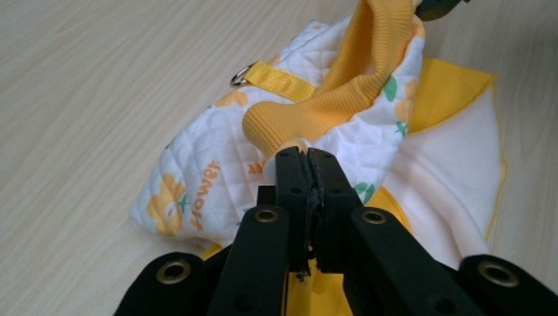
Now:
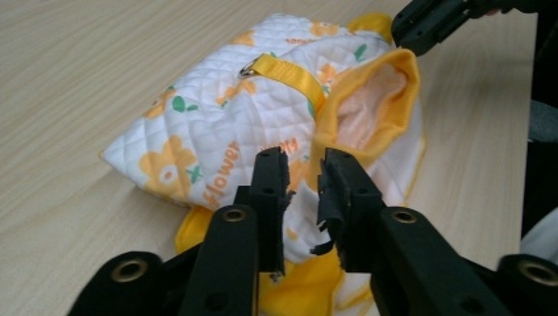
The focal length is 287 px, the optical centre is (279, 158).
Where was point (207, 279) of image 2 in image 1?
on the gripper
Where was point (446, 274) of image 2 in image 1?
on the gripper
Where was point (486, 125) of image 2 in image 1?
out of view
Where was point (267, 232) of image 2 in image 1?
on the gripper
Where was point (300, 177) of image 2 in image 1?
hidden
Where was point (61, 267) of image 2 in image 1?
out of view
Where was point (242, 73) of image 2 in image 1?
moved
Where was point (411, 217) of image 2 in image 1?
on the gripper
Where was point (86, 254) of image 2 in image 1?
out of view
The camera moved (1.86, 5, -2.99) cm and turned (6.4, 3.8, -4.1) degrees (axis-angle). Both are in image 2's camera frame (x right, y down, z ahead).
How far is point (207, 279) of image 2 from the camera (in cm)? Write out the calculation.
Same point in image 1: it moves with the camera, so can't triangulate
Depth ~ 5.2 cm
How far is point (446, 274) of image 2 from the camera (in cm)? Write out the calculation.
Same point in image 1: it moves with the camera, so can't triangulate
Depth ~ 5.3 cm
